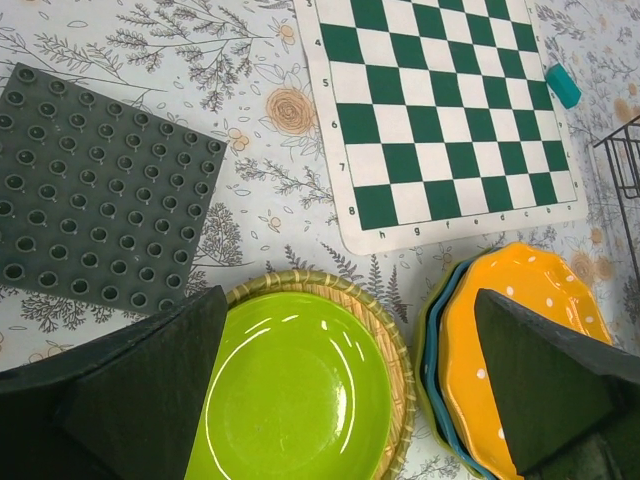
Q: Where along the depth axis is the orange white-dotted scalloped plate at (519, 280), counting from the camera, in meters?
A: Looking through the camera, the orange white-dotted scalloped plate at (519, 280) is about 0.357 meters away.
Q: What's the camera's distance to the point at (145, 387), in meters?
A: The range from the camera to the point at (145, 387) is 0.096 meters.
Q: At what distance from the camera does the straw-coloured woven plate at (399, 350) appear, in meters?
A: Seen from the camera, the straw-coloured woven plate at (399, 350) lies at a depth of 0.318 meters.
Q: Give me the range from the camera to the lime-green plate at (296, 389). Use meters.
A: The distance between the lens and the lime-green plate at (296, 389) is 0.290 meters.
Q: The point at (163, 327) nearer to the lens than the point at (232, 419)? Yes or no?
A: Yes
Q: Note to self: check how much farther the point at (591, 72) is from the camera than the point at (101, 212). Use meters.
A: The point at (591, 72) is more remote from the camera than the point at (101, 212) by 0.277 meters.
